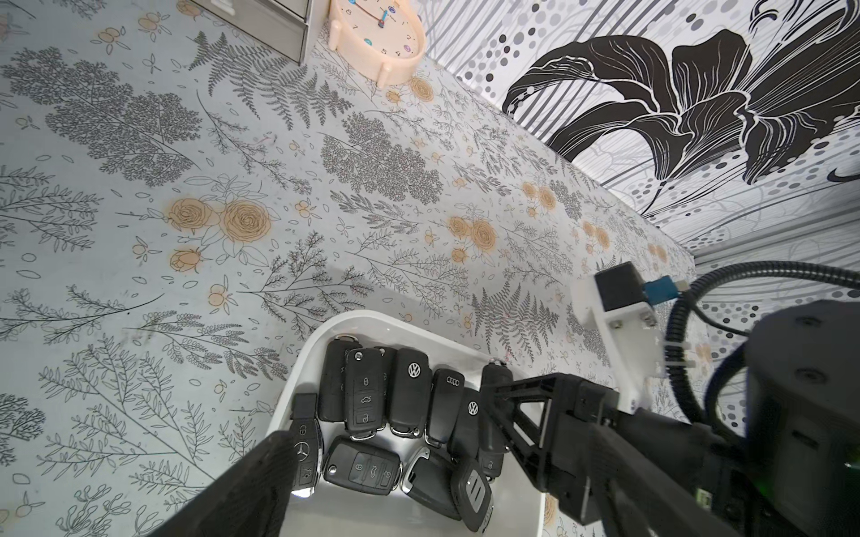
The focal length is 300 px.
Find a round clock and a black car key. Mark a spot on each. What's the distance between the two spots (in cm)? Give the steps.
Round clock: pixel (377, 36), depth ≈ 39.0 cm
Black car key: pixel (363, 466), depth ≈ 25.7 cm
Offset across the image ≈ 44.1 cm
Depth offset = 39.0 - 25.7 = 13.3 cm
Distance = sqrt(offset across the image^2 + depth offset^2) = sqrt(44.1^2 + 13.3^2) = 46.1 cm
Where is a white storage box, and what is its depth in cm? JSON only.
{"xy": [338, 511], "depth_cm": 25.6}
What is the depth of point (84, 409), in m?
0.203
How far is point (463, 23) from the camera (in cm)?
45.6
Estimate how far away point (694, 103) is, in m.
0.507
